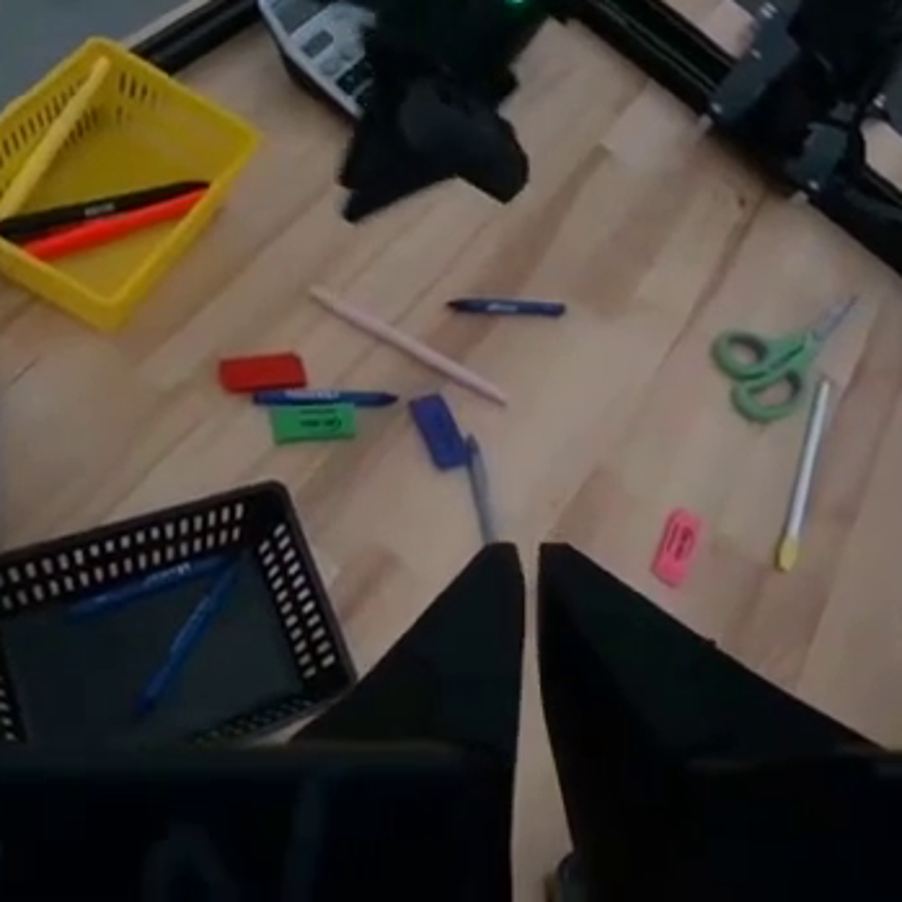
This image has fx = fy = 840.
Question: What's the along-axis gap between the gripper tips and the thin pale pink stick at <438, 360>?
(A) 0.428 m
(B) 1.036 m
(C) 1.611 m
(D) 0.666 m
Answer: A

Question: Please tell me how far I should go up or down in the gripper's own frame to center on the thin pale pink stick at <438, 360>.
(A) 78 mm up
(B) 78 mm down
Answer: B

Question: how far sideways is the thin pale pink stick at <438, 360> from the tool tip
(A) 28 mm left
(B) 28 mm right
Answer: A

